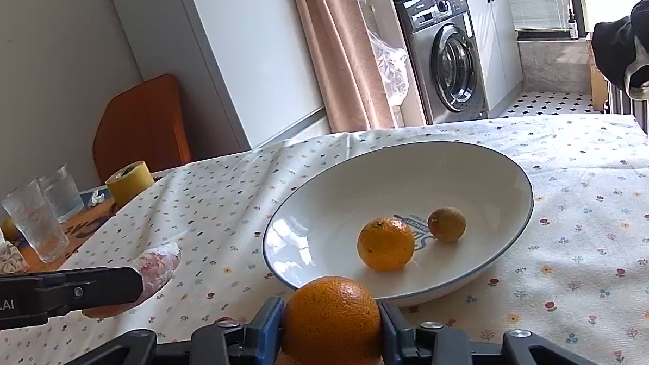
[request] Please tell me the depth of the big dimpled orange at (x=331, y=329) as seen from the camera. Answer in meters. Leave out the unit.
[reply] 0.118
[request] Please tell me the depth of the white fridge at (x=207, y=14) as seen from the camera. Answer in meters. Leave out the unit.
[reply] 0.985
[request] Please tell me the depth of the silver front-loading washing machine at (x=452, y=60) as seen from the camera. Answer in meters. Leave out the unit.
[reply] 1.805
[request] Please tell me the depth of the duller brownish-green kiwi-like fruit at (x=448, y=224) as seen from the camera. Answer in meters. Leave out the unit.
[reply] 0.285
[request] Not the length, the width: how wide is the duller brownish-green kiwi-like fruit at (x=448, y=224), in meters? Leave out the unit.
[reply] 0.027
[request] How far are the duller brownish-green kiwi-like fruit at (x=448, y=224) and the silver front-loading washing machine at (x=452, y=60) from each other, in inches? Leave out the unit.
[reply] 69.1
